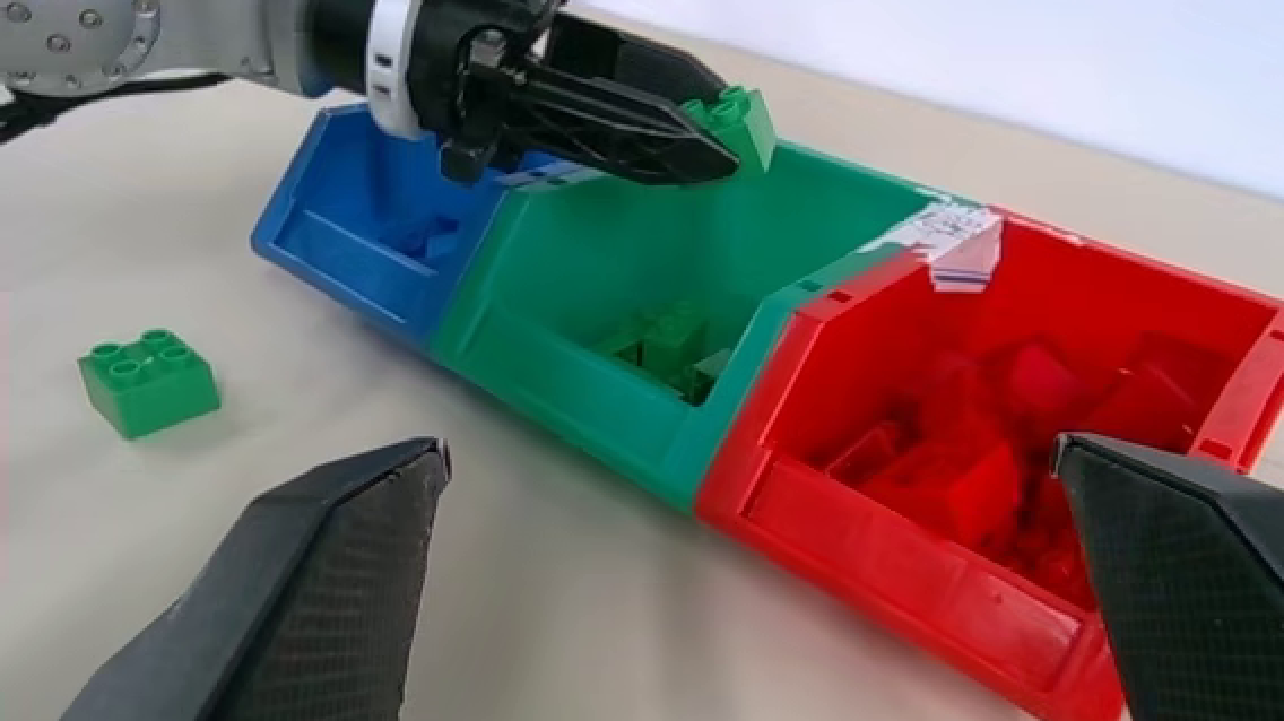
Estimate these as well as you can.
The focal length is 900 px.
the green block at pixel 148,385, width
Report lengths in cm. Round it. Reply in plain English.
Measured across, the green block at pixel 148,385 comes to 4 cm.
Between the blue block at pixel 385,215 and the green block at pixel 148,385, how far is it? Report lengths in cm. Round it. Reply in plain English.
Measured point to point, the green block at pixel 148,385 and the blue block at pixel 385,215 are 13 cm apart.
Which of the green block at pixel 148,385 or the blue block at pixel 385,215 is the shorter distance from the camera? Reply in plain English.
Of the green block at pixel 148,385 and the blue block at pixel 385,215, the one in front from the camera's view is the green block.
